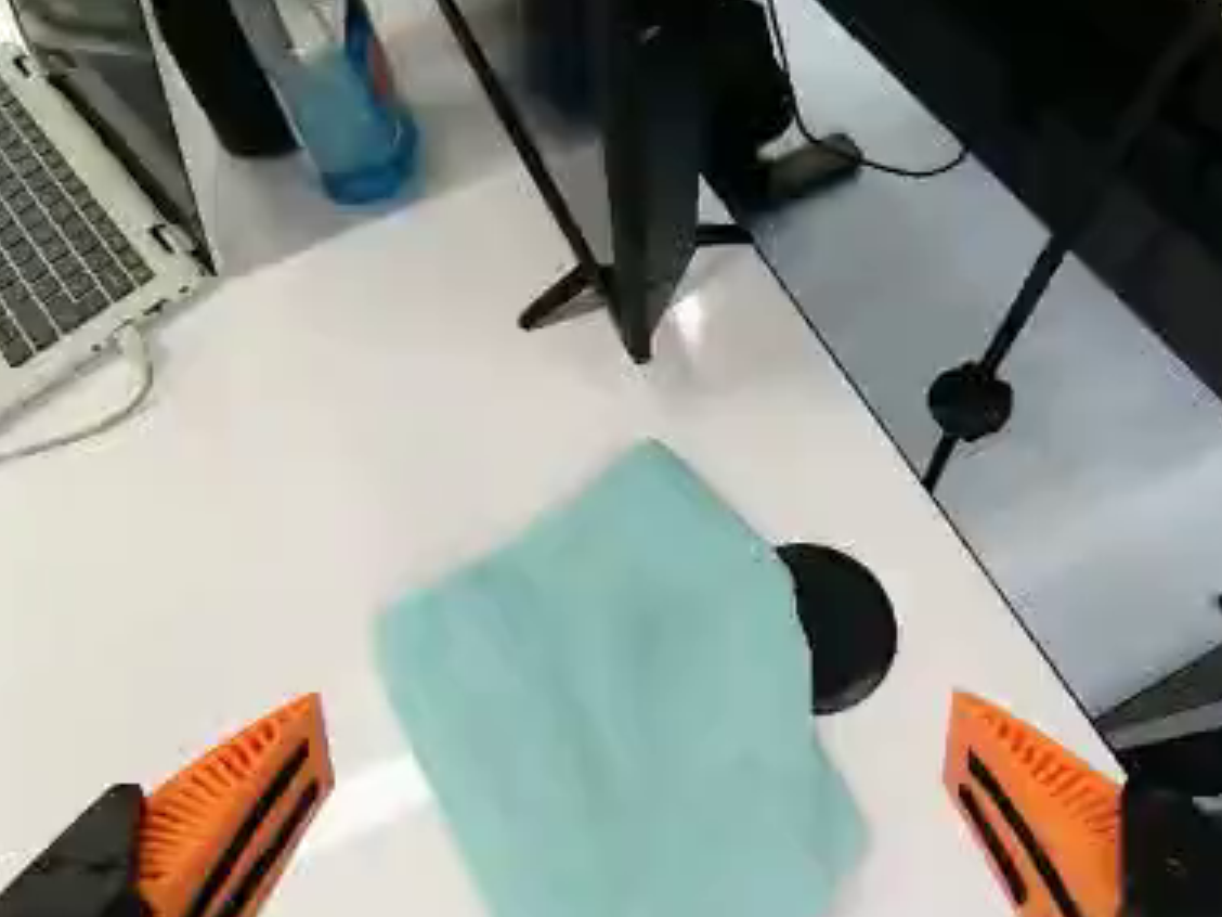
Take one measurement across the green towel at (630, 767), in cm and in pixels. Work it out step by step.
True span ≈ 17.9 cm
Edges: (458, 840), (809, 692)
Span in pixels = √((809 − 458)² + (840 − 692)²) = 381 px
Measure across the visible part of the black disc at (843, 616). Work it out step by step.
True span ≈ 7.9 cm
Edges: (828, 548), (862, 698)
Span in pixels = √((862 − 828)² + (698 − 548)²) = 154 px
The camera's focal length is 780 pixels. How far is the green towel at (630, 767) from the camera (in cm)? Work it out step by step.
Distance from the camera = focal length × true span / span in pixels = 780 × 17.9 / 381 = 36.6 cm
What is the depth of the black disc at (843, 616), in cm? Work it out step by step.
Distance from the camera = focal length × true span / span in pixels = 780 × 7.9 / 154 = 40.0 cm
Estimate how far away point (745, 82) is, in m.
1.311
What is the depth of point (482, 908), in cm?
35.4
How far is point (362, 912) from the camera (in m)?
0.356
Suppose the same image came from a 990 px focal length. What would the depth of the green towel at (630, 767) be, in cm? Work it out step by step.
Distance from the camera = focal length × true span / span in pixels = 990 × 17.9 / 381 = 46.5 cm
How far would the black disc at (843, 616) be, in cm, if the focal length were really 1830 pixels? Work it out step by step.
Distance from the camera = focal length × true span / span in pixels = 1830 × 7.9 / 154 = 93.9 cm
